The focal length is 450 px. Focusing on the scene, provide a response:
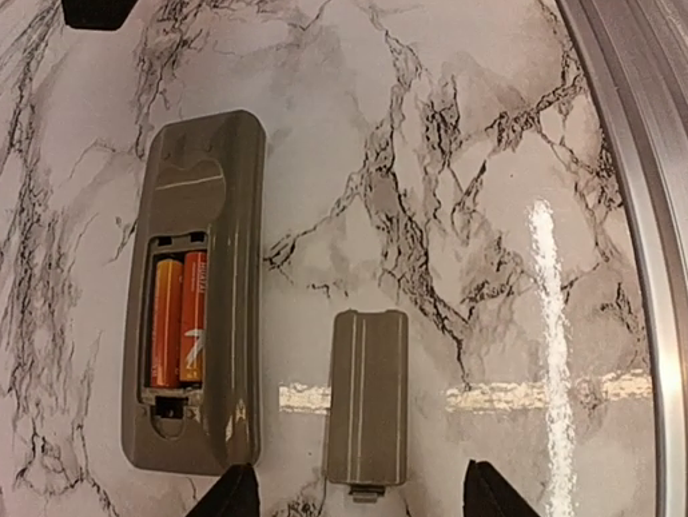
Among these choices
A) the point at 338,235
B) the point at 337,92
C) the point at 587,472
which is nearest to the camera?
the point at 587,472

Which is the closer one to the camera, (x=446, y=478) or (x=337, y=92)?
(x=446, y=478)

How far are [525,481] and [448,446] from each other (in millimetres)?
28

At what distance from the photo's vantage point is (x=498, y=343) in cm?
13.8

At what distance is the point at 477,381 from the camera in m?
0.135

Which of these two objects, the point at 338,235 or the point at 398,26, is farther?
the point at 398,26

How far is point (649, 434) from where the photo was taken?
11.8 cm

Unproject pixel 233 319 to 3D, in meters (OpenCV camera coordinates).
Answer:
(-0.035, 0.019, 0.137)

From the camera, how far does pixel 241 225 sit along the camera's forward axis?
147mm

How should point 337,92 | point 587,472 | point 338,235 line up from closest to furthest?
point 587,472
point 338,235
point 337,92

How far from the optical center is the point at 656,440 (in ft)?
0.384

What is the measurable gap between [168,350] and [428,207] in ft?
0.330

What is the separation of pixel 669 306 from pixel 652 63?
11.7 cm

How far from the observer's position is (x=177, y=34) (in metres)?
0.215

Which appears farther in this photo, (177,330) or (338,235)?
(338,235)

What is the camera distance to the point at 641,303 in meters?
0.133

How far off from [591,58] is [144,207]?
19.8 cm

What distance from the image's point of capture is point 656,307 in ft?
0.431

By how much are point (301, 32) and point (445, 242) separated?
0.125 metres

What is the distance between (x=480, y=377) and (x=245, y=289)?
0.263 feet

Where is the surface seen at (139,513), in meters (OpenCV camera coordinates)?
(-0.076, 0.094, 0.137)

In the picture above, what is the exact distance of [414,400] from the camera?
0.137 metres

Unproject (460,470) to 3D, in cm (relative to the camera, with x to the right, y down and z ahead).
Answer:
(3.6, 6.6, 12.7)
